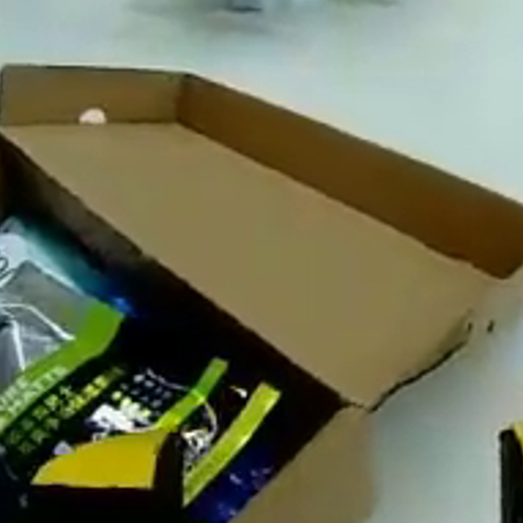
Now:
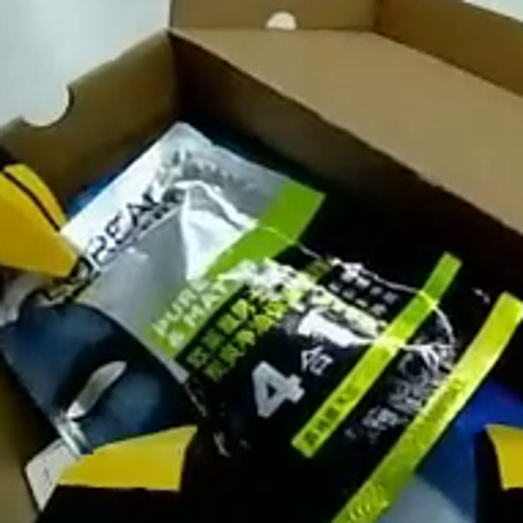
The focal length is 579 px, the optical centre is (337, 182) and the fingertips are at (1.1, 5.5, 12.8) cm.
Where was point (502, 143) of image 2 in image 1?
[245, 223]
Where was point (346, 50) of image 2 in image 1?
[144, 144]
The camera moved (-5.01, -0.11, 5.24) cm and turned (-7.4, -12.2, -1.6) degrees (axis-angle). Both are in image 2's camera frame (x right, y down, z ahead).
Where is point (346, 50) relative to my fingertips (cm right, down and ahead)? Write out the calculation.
In image 1: (144, 144)
Lens distortion: too large to triangulate
Depth by eye ≈ 31.4 cm
Right of the camera = (x - centre x) · depth / focal length = (346 - 337) · 31.4 / 579 = 0.5 cm
Down from the camera = (y - centre y) · depth / focal length = (50 - 182) · 31.4 / 579 = -7.2 cm
Offset = (right, down, depth) - fingertips = (0.5, -7.2, 31.4) - (1.1, 5.5, 12.8) = (-0.6, -12.7, 18.6) cm
Between the fingers? no
